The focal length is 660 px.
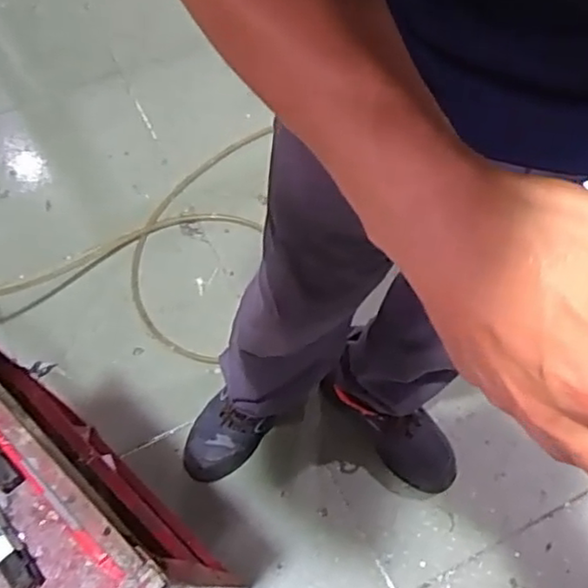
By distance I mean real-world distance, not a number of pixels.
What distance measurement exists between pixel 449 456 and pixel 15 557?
2.514 feet

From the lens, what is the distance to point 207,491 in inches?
41.85

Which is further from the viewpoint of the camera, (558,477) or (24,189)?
(24,189)

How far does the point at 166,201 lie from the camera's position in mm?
1311

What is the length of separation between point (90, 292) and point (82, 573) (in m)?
0.858

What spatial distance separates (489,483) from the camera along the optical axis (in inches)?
41.66

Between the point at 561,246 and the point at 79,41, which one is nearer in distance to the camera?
the point at 561,246

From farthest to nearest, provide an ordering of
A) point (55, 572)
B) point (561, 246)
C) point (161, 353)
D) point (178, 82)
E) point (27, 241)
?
point (178, 82)
point (27, 241)
point (161, 353)
point (55, 572)
point (561, 246)

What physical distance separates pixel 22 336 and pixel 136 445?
0.284 meters

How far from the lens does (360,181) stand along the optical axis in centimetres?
26.2

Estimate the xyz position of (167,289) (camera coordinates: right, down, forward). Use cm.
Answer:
(-23.2, -0.7, 121.8)

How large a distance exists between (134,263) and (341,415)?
480mm

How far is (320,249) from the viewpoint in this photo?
0.529 m

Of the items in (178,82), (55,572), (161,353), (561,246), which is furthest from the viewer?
(178,82)

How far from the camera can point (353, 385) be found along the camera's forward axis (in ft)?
3.331

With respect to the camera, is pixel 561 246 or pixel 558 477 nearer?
pixel 561 246

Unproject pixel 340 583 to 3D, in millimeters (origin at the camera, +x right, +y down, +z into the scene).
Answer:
(72, 442, 991)

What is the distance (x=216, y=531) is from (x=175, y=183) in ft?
2.222

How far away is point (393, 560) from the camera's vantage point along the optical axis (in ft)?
3.296

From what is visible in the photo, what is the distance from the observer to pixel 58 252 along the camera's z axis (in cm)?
124.1

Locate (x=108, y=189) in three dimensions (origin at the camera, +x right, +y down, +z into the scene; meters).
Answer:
(-0.368, -0.206, 1.327)

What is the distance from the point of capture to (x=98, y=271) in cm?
122.7

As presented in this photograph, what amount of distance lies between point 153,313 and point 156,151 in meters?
0.360
